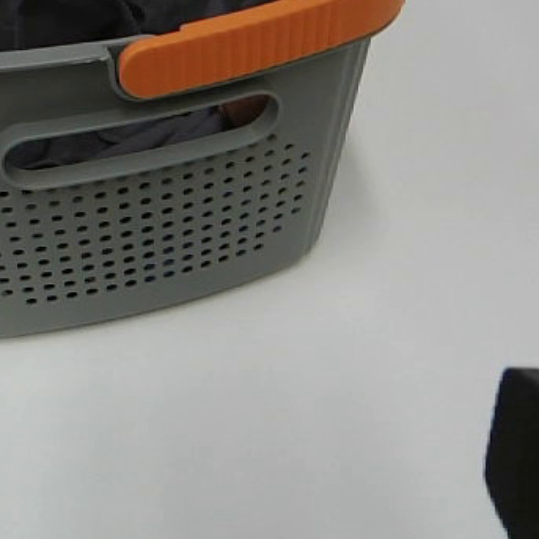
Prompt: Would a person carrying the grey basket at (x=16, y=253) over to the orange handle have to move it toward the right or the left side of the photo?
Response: right

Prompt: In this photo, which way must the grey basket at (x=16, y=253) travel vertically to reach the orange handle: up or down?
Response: up

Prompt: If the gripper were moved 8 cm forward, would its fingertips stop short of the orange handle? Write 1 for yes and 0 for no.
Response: 1

